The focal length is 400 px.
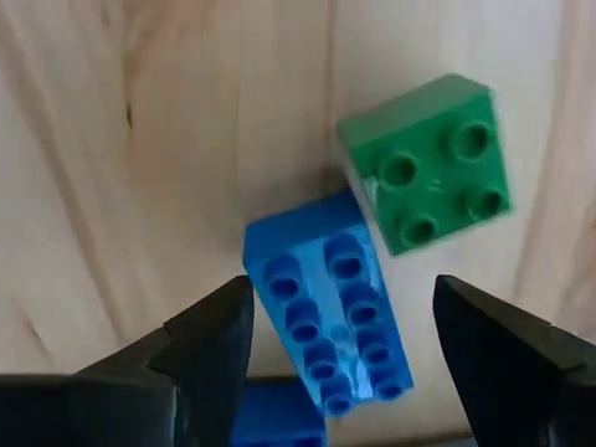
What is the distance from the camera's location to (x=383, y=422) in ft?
0.530

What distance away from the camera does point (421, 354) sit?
0.143m

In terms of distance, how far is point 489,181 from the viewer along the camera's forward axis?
0.286 feet

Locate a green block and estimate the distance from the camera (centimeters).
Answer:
(430, 162), 8.5 centimeters

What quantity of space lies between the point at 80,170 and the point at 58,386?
7.9 cm

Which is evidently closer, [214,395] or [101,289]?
[214,395]

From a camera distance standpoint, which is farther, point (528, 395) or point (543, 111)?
point (543, 111)

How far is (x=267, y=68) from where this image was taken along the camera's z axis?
0.306ft

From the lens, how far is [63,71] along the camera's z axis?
91 mm

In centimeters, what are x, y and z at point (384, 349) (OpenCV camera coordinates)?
(2.4, 3.5, 11.0)

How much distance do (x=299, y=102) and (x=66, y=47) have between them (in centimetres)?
5.3

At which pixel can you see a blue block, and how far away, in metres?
(329, 316), 0.106 metres

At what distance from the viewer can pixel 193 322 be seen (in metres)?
0.078

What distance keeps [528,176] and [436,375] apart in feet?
0.266

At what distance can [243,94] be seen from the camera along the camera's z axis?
96 millimetres

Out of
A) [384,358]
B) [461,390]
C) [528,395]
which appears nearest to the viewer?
[528,395]

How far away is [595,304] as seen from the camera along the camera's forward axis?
13.6cm

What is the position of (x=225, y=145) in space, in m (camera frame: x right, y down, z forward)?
(-0.018, -0.019, 0.102)

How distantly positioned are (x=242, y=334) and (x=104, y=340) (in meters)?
0.064
